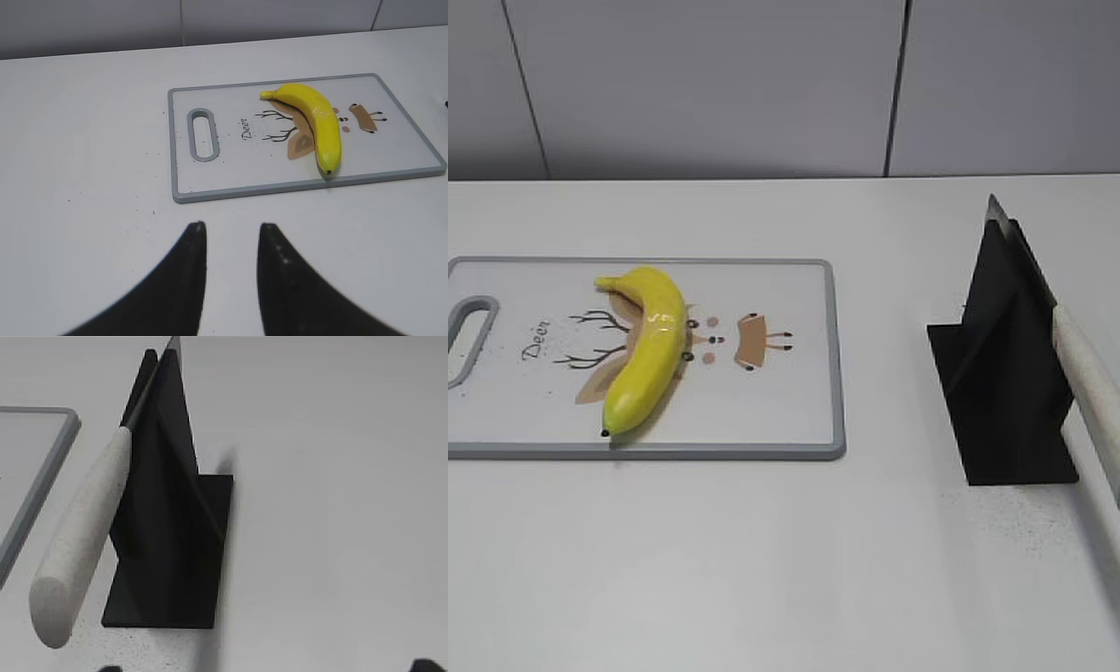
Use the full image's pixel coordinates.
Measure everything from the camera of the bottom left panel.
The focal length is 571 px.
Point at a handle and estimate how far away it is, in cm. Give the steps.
Position in the image: (83, 533)
Endpoints: (59, 526), (104, 543)
Apparent span = sqrt((104 - 59)^2 + (543 - 526)^2) = 48 px
Physical span ≈ 2.1 cm
Depth = focal length * physical span / apparent span = 571 * 2.1 / 48 = 25.0 cm
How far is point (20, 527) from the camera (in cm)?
45.3
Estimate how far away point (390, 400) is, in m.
0.546
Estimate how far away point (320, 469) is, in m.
0.490
